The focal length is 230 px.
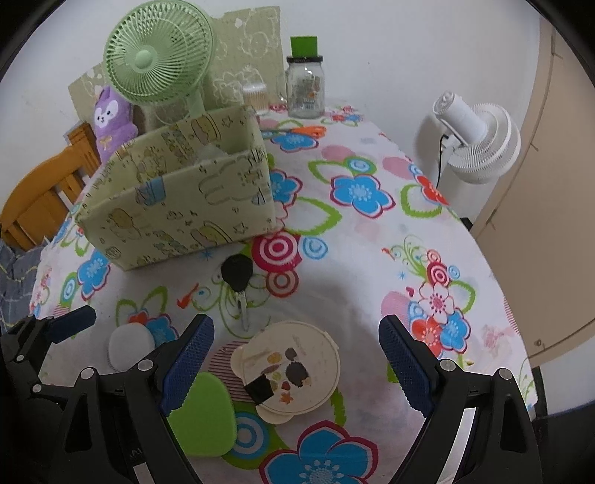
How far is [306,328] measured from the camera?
0.570ft

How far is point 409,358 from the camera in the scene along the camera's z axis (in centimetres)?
7.8

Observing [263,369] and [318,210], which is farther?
[318,210]

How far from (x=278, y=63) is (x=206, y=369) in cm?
62.2

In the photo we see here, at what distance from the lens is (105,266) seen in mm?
230

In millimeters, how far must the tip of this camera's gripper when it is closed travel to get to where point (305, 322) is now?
51

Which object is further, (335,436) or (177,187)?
(177,187)

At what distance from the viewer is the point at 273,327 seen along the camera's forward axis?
176 millimetres

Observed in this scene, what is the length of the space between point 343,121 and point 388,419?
49.7 cm

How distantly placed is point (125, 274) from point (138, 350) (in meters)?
0.112

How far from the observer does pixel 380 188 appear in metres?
0.280

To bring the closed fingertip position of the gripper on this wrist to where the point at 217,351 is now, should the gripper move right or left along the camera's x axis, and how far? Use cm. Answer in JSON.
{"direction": "left", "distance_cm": 6.7}

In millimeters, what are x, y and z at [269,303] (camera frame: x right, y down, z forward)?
(-23, 43, 196)

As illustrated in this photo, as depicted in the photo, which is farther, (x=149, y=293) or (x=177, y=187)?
(x=149, y=293)

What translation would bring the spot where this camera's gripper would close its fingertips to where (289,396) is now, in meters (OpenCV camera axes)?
(-0.006, 0.065, 0.013)

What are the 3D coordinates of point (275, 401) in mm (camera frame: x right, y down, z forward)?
(-15, 105, 140)

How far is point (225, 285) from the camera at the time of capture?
20.9 centimetres

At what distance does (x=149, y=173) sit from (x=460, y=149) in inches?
29.85

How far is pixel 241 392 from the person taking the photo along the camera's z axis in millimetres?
153

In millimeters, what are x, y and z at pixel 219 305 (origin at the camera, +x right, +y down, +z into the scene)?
(-69, 46, 196)

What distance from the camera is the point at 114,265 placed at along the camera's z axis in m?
0.229

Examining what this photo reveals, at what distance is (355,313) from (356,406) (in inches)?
3.08

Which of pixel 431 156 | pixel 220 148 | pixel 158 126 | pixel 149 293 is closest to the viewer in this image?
pixel 149 293

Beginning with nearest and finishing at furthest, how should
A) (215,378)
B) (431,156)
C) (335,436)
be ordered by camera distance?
(335,436), (215,378), (431,156)

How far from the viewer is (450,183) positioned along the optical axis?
0.865 meters

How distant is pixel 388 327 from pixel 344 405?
0.087 metres

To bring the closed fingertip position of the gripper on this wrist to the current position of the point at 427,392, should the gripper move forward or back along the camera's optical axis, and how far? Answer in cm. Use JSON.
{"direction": "back", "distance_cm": 6.9}
